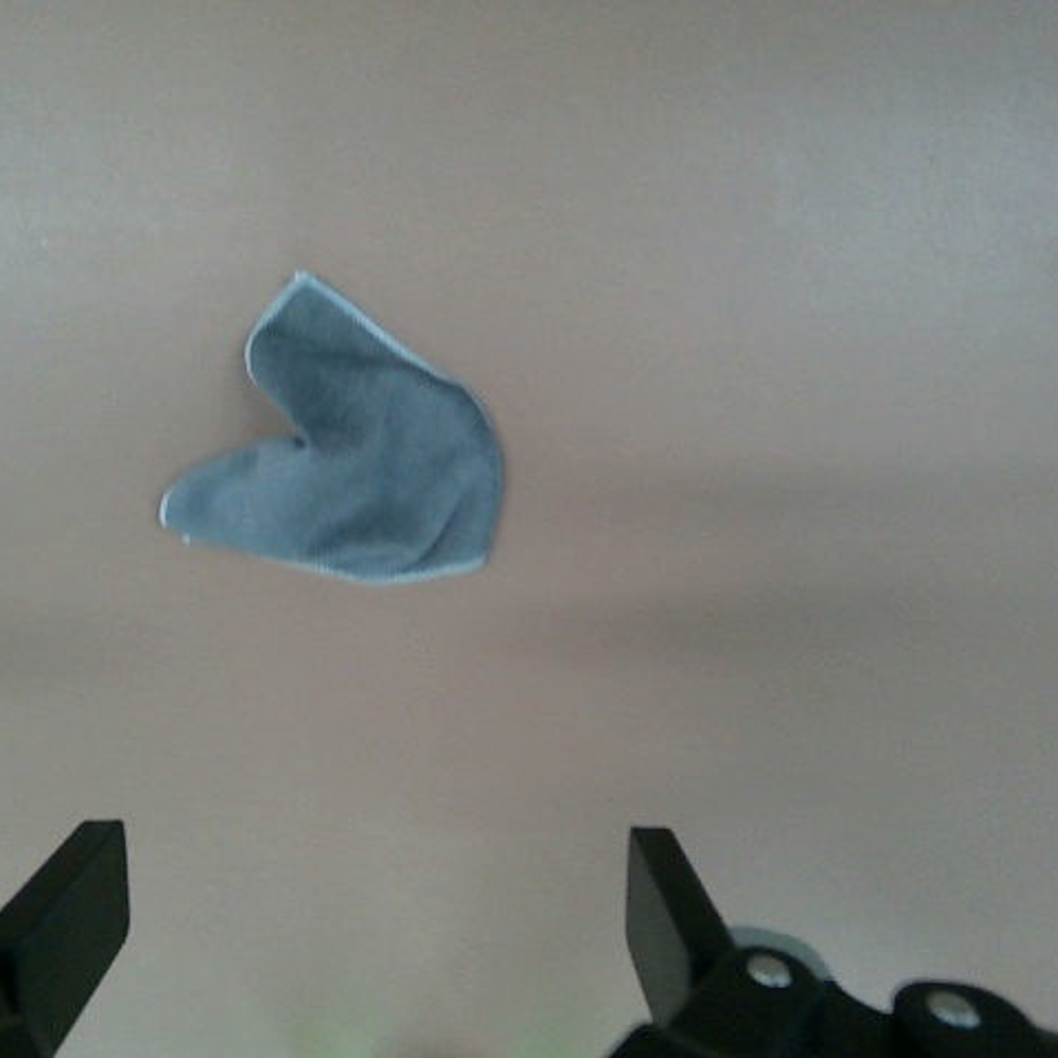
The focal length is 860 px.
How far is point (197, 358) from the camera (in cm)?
52.3
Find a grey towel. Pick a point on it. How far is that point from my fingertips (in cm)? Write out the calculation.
Where the fingertips would meet: pixel (385, 843), depth ≈ 16.4 cm
Grey towel: pixel (380, 494), depth ≈ 53.5 cm
Ahead = object depth - fingertip depth = 53.5 - 16.4 = 37.1 cm
Right of the fingertips ≈ -2.8 cm
Down from the fingertips ≈ -8.3 cm
Straight-line distance = √(ahead² + right² + down²) = √(37.1² + (-2.8)² + (-8.3)²) = 38.1 cm
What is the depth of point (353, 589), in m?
0.56
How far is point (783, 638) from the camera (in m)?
0.58
